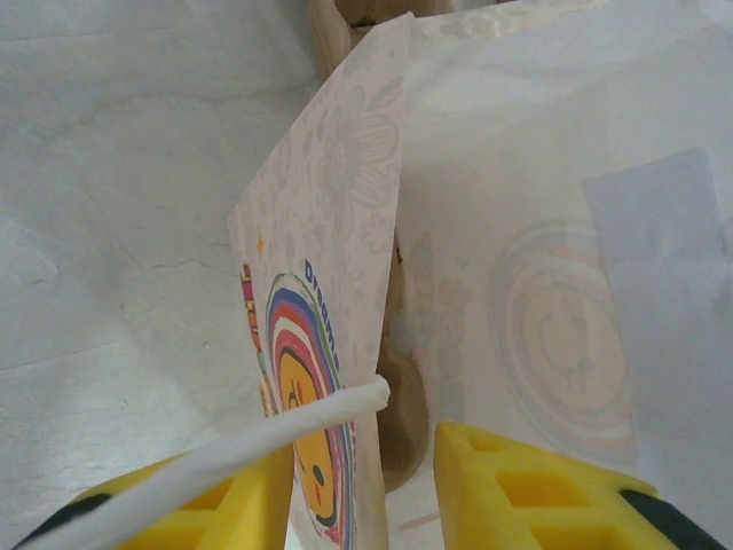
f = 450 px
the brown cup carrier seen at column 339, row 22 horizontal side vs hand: left
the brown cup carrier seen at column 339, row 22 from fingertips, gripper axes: left 0.6 inches, up 3.7 inches and forward 11.3 inches
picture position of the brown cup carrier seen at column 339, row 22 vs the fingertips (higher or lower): higher
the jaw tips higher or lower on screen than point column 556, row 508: higher
